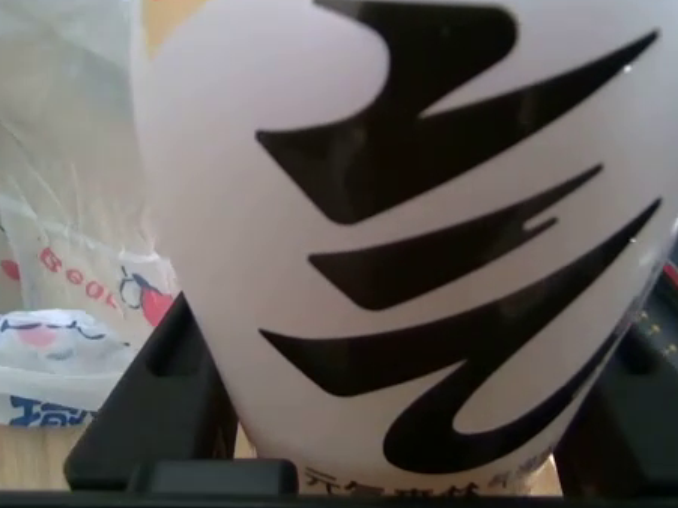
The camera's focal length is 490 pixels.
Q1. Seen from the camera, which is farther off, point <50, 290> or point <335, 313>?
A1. It would be point <50, 290>.

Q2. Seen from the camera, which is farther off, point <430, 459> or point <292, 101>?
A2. It would be point <430, 459>.

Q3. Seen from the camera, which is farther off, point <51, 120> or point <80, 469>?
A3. It would be point <51, 120>.

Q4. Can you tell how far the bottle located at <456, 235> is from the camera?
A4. It's 0.054 meters away.

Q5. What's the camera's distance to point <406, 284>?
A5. 0.057 meters.

